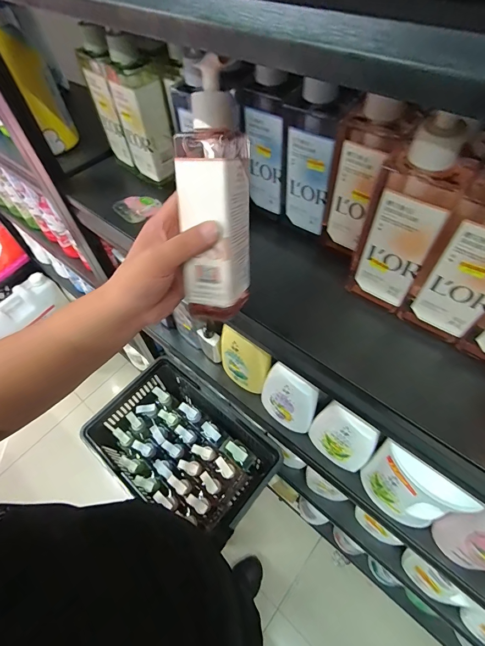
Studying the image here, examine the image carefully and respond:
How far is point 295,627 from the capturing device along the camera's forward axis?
1662mm

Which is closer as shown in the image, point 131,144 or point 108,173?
point 131,144

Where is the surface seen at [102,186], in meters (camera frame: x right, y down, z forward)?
(-0.247, -0.241, 0.579)

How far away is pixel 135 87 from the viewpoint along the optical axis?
0.45 meters

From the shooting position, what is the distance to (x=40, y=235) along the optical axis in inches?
41.94

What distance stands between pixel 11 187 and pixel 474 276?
44.53 inches

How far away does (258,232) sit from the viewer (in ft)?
1.60

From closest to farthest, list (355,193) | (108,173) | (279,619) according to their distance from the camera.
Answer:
(355,193) → (108,173) → (279,619)

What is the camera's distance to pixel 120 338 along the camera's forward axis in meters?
0.35

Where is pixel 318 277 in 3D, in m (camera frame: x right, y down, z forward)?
(0.102, -0.062, 0.442)

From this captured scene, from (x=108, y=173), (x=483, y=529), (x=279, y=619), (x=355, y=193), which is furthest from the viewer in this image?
(x=279, y=619)

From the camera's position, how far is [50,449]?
1581mm

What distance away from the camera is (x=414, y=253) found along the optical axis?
1.032 ft

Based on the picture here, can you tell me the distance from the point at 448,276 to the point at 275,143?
0.827 feet

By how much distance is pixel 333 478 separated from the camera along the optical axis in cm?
64.3

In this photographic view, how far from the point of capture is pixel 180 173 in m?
0.28

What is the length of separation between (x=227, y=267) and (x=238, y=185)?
74mm

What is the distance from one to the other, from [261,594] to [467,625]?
26.71 inches

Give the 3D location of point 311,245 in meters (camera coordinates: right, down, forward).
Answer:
(0.097, -0.110, 0.463)

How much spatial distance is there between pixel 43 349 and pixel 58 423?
4.977 feet

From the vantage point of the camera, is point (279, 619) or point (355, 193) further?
point (279, 619)

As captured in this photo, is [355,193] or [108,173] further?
[108,173]

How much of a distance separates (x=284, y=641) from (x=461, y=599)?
4.704 ft
